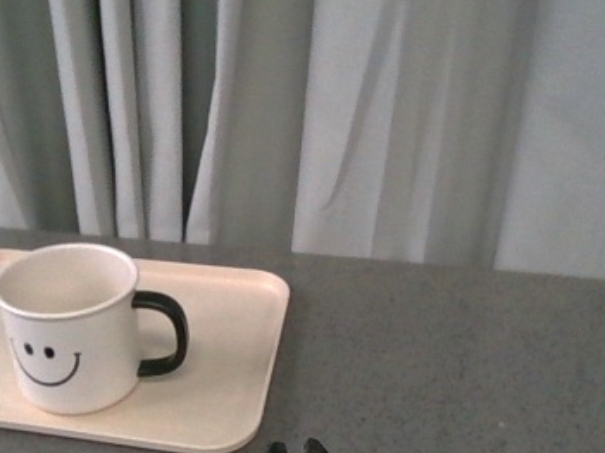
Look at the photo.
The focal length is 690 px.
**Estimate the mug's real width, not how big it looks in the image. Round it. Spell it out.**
Eleven centimetres

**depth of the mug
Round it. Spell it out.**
Forty-three centimetres

